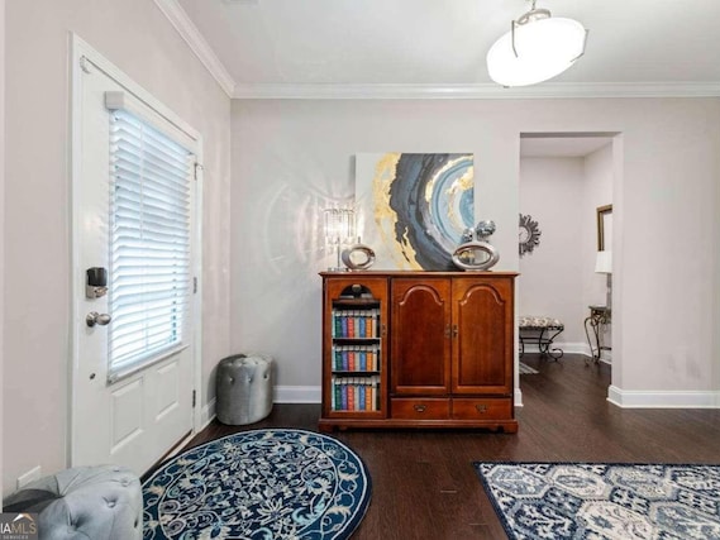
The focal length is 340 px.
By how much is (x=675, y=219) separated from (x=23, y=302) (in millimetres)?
4562

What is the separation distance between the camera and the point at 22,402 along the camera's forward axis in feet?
4.16

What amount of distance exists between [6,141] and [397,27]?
7.36 ft

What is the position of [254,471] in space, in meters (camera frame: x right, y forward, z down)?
(-0.64, 2.05, 1.22)

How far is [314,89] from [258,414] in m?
2.88

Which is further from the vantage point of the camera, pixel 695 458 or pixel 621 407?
pixel 621 407

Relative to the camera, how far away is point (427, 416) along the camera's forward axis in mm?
2587

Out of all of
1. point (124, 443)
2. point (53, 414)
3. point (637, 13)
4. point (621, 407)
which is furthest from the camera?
point (621, 407)

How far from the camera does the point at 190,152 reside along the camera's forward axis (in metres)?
2.44

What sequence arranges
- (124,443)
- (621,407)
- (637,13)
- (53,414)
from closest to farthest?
1. (53,414)
2. (124,443)
3. (637,13)
4. (621,407)

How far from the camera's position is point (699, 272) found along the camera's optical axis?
3.06m

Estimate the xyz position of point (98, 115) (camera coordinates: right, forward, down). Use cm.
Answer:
(-123, 159, -72)

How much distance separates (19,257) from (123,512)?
3.25 ft

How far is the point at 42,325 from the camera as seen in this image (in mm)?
1350

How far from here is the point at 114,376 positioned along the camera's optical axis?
1.69m

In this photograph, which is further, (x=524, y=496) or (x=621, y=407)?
(x=621, y=407)

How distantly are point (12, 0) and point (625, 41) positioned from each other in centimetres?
348

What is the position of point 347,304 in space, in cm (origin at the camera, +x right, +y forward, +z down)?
(-10, 272, 28)

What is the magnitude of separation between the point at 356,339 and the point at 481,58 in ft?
7.97

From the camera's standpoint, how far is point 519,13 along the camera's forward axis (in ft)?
7.14

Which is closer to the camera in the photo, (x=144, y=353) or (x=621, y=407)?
(x=144, y=353)

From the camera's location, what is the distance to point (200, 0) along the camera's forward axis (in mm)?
2121

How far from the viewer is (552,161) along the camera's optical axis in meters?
4.95
